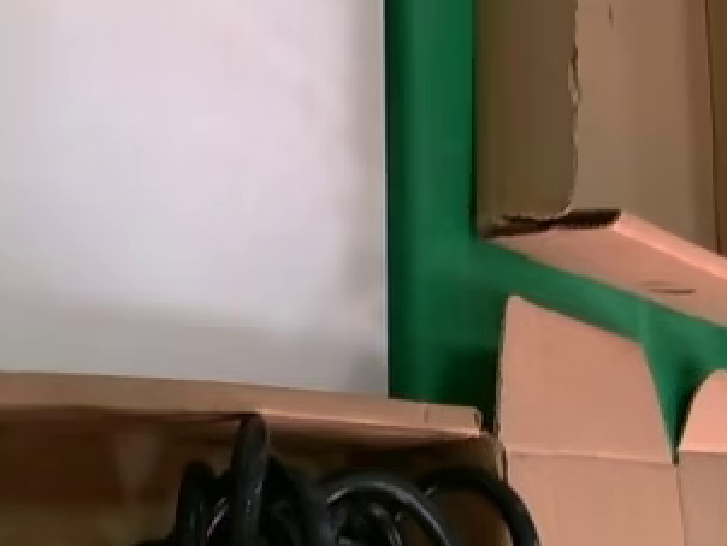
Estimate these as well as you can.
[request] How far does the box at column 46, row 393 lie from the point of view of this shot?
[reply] roughly 0.172 metres
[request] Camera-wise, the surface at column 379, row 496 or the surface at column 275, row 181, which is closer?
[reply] the surface at column 379, row 496
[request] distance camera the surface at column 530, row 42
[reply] roughly 0.322 metres
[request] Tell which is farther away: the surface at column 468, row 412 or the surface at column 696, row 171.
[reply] the surface at column 696, row 171
